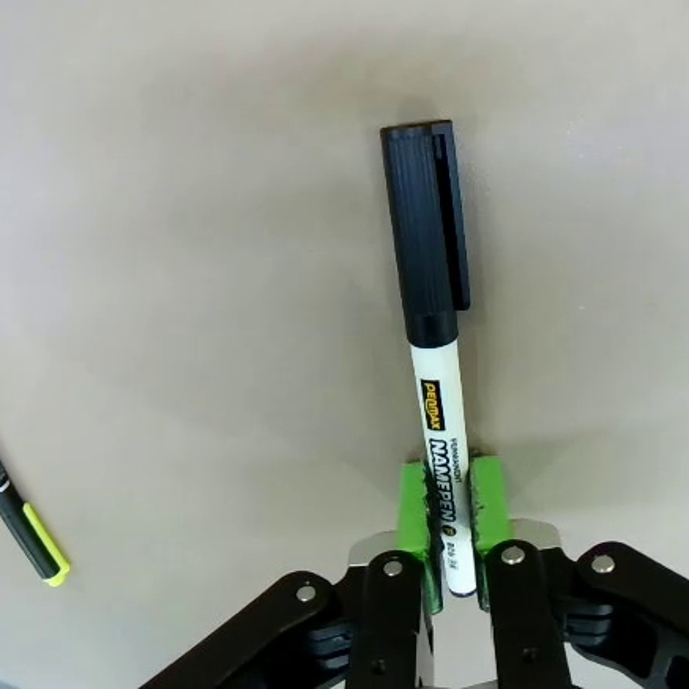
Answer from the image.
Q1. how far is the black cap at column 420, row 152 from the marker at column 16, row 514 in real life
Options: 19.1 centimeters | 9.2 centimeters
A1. 19.1 centimeters

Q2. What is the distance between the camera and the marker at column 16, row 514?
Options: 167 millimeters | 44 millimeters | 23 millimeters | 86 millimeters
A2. 167 millimeters

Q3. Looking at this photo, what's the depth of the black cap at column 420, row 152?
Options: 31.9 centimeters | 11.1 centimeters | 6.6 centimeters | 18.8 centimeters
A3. 11.1 centimeters

